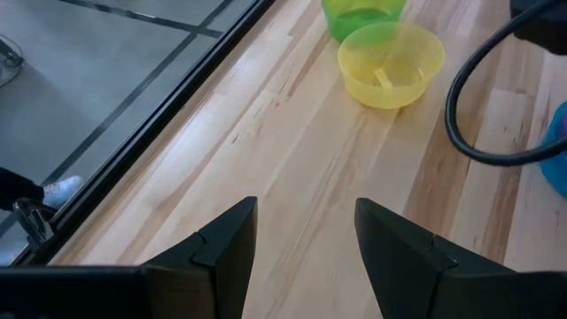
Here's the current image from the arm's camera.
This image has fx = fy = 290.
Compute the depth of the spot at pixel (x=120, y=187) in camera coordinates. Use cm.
36.0 centimetres.
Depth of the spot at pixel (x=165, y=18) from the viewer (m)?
2.222 metres.
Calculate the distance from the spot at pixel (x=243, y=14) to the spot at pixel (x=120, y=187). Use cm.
33.6 centimetres.
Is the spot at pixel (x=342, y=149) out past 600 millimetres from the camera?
No.
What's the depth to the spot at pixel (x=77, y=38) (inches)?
91.1 inches.
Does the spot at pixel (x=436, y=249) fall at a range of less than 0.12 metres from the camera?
Yes.
